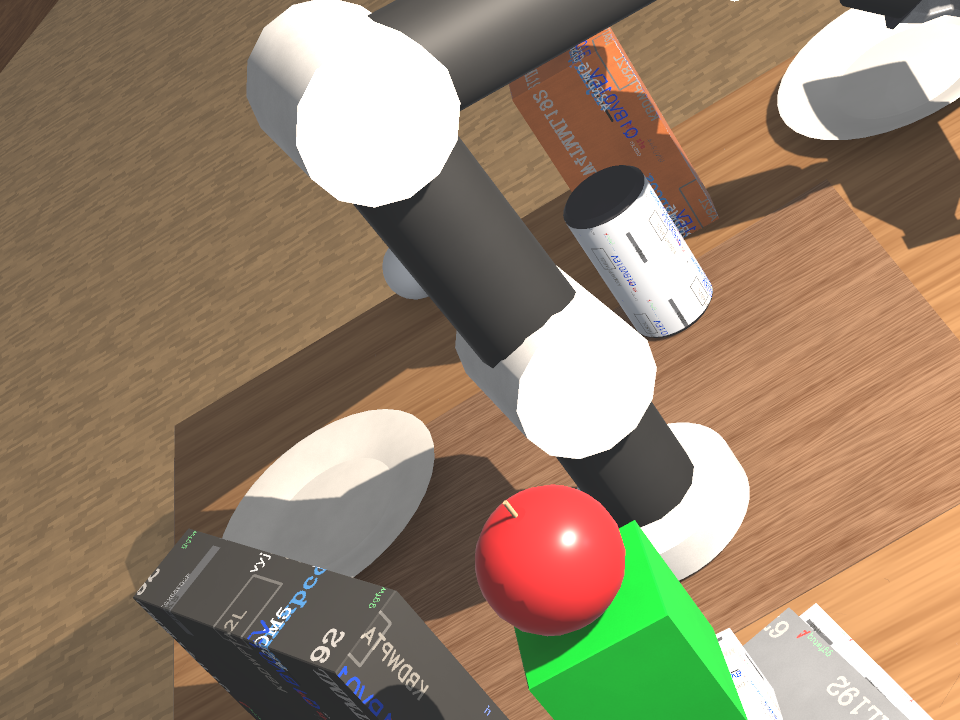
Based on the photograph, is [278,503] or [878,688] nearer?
[878,688]

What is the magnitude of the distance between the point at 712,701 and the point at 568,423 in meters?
0.22

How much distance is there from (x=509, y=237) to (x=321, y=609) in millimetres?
241

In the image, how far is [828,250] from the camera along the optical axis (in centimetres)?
124.9

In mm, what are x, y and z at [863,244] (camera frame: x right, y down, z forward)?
(277, -83, 1232)

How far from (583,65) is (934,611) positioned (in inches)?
19.81

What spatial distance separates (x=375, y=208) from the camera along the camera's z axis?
941mm

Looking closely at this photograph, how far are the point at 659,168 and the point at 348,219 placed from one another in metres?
1.95

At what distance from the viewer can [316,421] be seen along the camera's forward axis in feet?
4.78

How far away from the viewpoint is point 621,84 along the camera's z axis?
1.28m

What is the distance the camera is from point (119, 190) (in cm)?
394.1

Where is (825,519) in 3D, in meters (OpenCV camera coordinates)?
(0.214, 0.099, 1.058)

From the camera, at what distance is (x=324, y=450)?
1.40m

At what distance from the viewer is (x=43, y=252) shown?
3.92 m

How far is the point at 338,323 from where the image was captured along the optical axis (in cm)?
296.4

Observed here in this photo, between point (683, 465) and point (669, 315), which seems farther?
point (669, 315)

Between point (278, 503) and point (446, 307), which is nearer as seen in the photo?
point (446, 307)
